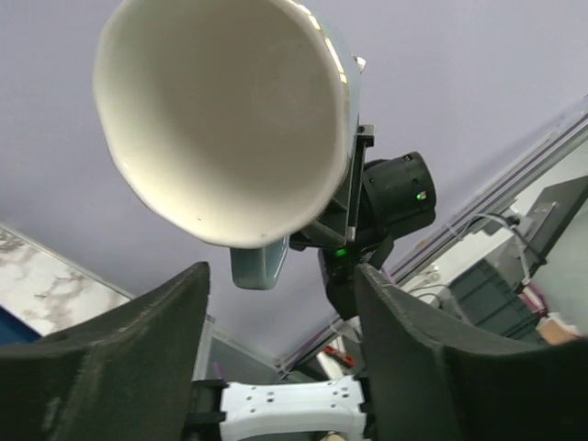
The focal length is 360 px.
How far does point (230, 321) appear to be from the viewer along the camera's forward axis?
2.695 ft

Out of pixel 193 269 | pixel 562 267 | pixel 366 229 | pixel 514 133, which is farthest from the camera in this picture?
pixel 562 267

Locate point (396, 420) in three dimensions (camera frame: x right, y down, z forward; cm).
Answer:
(2.5, 4.8, 8.8)

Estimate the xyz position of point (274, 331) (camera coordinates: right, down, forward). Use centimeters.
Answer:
(-5.3, 25.1, 85.1)

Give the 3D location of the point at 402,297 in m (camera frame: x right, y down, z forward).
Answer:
(0.030, 0.021, 0.102)

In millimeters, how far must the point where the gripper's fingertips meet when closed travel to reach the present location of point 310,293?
664

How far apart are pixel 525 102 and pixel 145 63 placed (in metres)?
0.685

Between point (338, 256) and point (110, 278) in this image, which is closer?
point (338, 256)

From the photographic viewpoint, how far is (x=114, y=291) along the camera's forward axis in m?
0.684

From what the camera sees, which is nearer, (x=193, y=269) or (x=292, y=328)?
(x=193, y=269)

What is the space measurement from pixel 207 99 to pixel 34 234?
69.0cm

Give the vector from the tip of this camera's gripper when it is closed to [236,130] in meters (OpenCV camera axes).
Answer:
(-0.019, -0.059, 0.004)

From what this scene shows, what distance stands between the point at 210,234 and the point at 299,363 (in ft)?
2.639

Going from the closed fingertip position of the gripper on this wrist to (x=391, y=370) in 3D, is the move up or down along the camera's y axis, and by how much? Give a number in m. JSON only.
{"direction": "down", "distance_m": 0.019}

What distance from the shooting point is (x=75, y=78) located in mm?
547

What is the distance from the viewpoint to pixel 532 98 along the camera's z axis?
2.013 feet

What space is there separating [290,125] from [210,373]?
0.674 metres

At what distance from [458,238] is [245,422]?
51.1cm

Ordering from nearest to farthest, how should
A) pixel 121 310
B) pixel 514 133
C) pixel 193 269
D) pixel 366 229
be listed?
pixel 121 310, pixel 193 269, pixel 366 229, pixel 514 133

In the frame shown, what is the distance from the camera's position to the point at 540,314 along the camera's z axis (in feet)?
6.850

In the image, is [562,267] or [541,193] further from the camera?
[562,267]

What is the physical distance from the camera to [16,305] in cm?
53.5

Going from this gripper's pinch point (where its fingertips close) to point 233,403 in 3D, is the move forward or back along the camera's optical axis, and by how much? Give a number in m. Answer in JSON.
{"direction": "forward", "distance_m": 0.337}

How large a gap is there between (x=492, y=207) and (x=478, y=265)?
2.043 metres

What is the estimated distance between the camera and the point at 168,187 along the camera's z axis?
0.429 feet

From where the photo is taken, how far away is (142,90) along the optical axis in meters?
0.127

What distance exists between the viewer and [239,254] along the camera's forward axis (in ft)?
0.463
